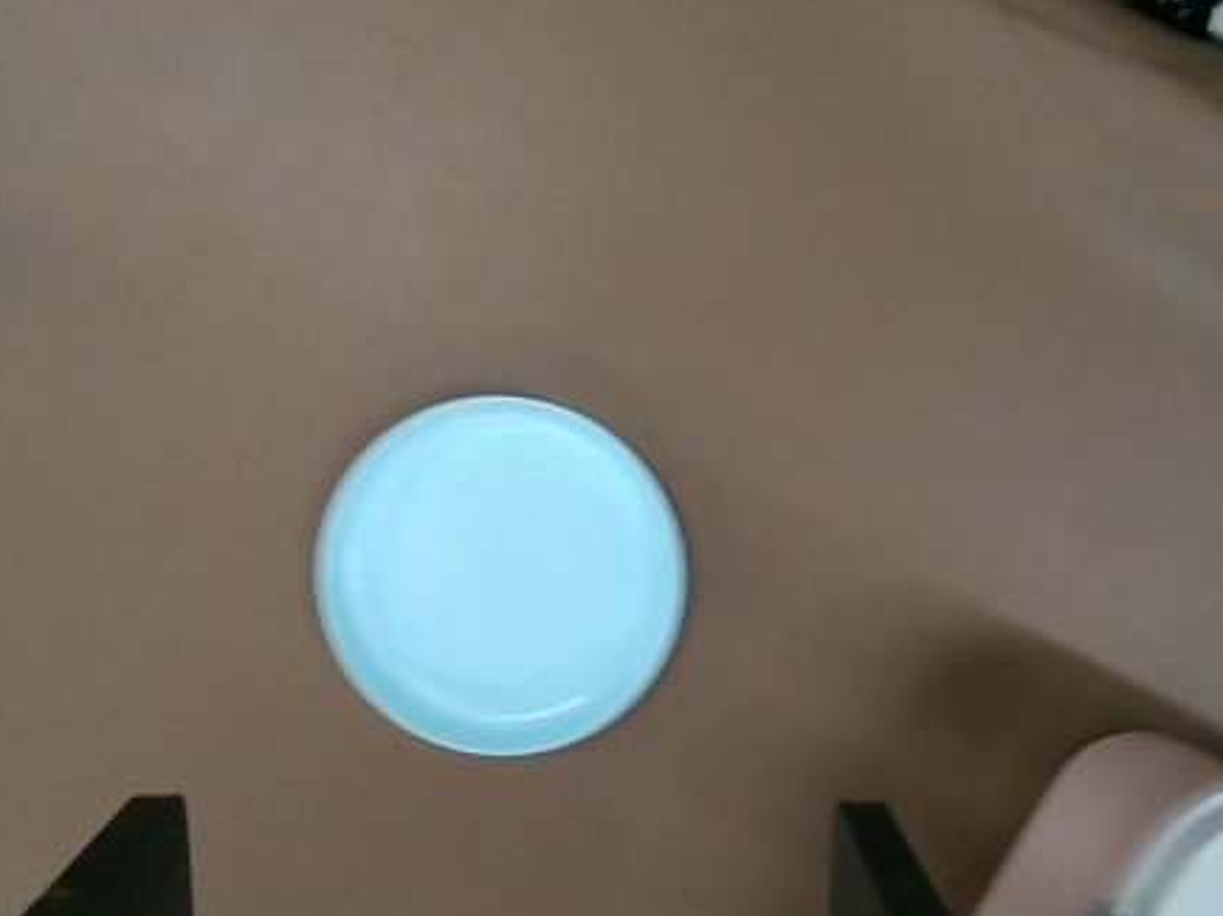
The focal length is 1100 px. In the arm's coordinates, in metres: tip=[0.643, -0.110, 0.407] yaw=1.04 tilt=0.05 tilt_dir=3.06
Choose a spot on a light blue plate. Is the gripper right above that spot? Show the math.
Light blue plate: at (503, 570)
Going straight down, the gripper lands at: (578, 538)
Offset right in the picture ≈ -0.040 m
Offset up in the picture ≈ -0.015 m
Picture right, in the arm's axes = (cos(yaw), sin(yaw)) = (cos(1.04), sin(1.04)) = (0.506, 0.862)
Picture up, in the arm's axes = (-sin(yaw), cos(yaw)) = (-0.862, 0.506)
Move = offset right * picture right + offset up * picture up = -0.040 * (0.506, 0.862) + (-0.015) * (-0.862, 0.506) = (-0.007, -0.042) m
Goal = tip + move = (0.643, -0.110) + (-0.007, -0.042) = (0.636, -0.152) m
Distance to move = sqrt((-0.007)^2 + (-0.042)^2) = 0.043 m
Lined up (within 0.02 m)? 0.043 >= 0.02, so no
